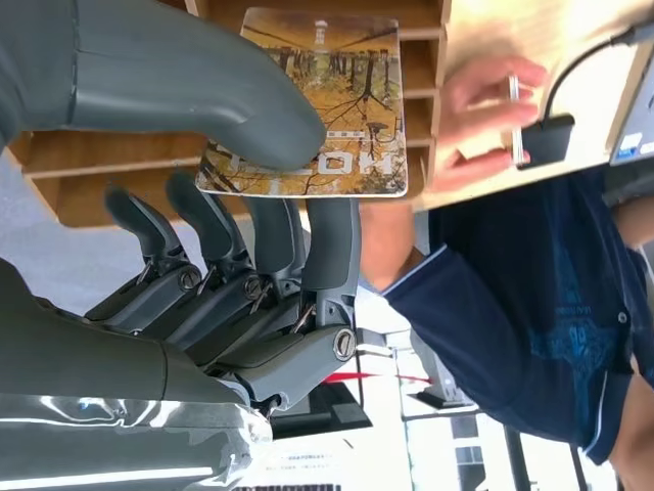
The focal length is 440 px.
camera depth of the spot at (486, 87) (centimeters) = 26.1
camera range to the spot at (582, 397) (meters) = 0.425
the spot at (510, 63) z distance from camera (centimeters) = 25.0
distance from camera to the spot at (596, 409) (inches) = 16.8
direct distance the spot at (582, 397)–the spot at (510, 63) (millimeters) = 346
